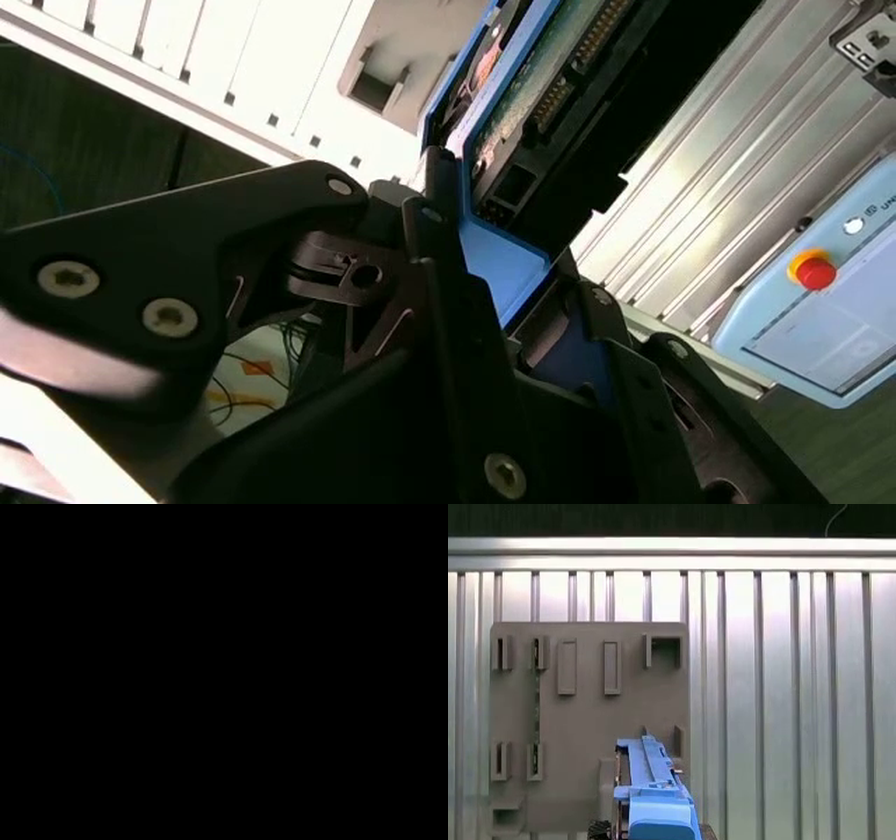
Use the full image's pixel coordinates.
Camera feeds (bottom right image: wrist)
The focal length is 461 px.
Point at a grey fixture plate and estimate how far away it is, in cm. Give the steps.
Location: (589, 700)
Opposite edges: (586, 829), (588, 624)
Span in pixels = √((588 - 586)² + (829 - 624)²) = 205 px
Physical span ≈ 21.2 cm
Depth = focal length · physical span / span in pixels = 461 · 21.2 / 205 = 47.7 cm
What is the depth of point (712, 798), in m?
0.485
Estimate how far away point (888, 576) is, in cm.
49.9
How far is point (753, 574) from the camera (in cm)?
49.7
